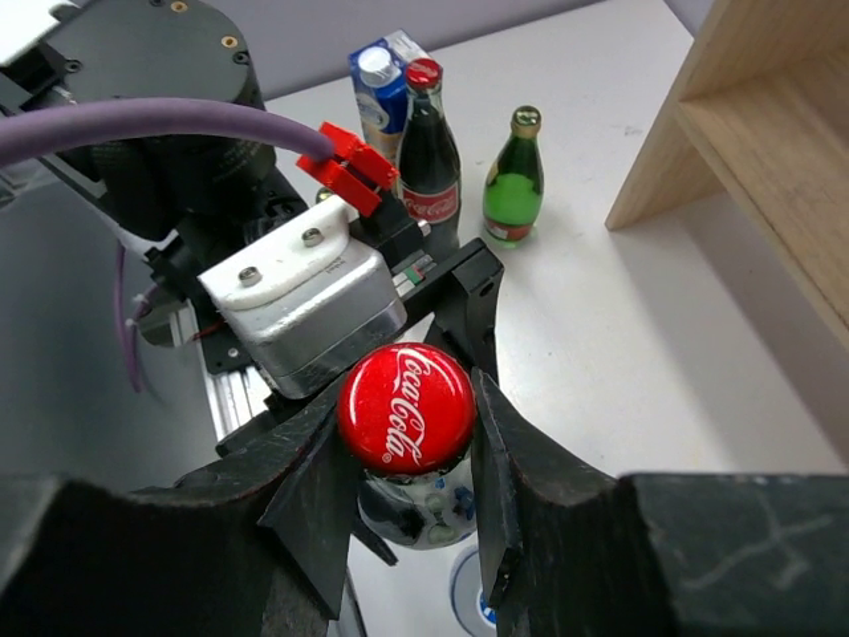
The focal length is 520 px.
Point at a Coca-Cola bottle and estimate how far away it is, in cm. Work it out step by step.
Pixel: (429, 158)
Opposite edges: (398, 161), (457, 157)
Apparent span = √((457 - 398)² + (161 - 157)²) = 59 px
Physical span ≈ 5.3 cm
Distance = focal length · physical span / apparent span = 520 · 5.3 / 59 = 46.7 cm
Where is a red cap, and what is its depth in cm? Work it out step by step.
Pixel: (405, 398)
Opposite edges: (338, 408), (474, 408)
Apparent span = 474 - 338 = 136 px
Physical span ≈ 2.8 cm
Distance = focal length · physical span / apparent span = 520 · 2.8 / 136 = 10.7 cm
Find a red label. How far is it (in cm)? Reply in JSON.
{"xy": [434, 209], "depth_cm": 50.3}
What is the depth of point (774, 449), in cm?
54.6
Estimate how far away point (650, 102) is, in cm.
73.4
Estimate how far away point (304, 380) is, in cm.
14.2
